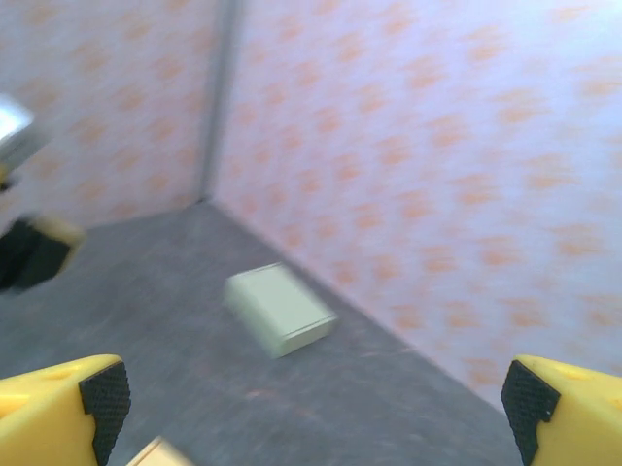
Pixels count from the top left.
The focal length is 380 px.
- camera depth of the point at [341, 28] (cm): 63
- camera depth of the point at [443, 121] (cm): 55
- camera depth of the point at [441, 138] (cm): 56
- camera depth of the point at [292, 406] (cm): 49
